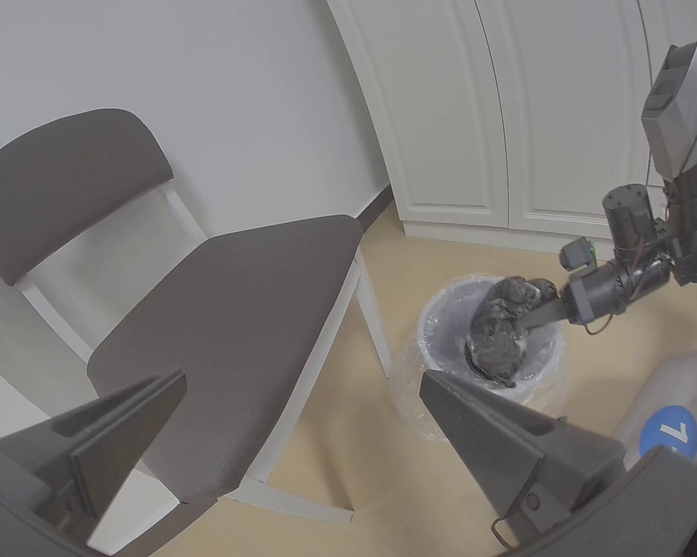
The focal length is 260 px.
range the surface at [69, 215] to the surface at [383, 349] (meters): 0.644
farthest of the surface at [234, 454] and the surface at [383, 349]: surface at [383, 349]
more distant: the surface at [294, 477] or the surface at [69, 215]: surface at [294, 477]
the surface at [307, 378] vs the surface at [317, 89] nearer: surface at [307, 378]
